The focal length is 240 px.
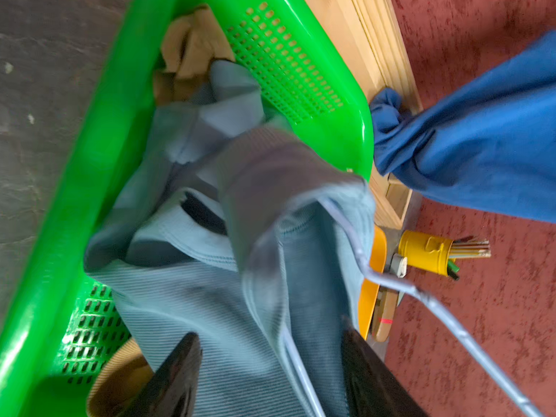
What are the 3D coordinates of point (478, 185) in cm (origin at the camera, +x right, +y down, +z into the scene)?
(30.4, -3.2, 37.8)

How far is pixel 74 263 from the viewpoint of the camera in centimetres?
11.1

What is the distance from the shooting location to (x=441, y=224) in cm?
77.7

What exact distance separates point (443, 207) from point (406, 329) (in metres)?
0.37

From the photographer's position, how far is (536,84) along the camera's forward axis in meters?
0.34

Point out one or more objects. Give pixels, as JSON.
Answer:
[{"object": "hanger wire", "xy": [453, 319]}]

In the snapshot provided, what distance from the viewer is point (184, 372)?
0.08 meters

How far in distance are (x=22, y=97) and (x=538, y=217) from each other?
1.845 ft

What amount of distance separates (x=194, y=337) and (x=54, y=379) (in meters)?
0.19

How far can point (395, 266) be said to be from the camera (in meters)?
0.66

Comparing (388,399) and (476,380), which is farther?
(476,380)

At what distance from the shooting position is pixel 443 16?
41.3 cm

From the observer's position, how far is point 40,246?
10.2 cm

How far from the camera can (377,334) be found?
604mm

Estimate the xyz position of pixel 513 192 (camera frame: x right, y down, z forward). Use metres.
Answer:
(0.334, -0.022, 0.355)

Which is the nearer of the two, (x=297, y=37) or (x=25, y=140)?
(x=25, y=140)

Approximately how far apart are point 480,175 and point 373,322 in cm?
39.7

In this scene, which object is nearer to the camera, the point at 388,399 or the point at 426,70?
the point at 388,399
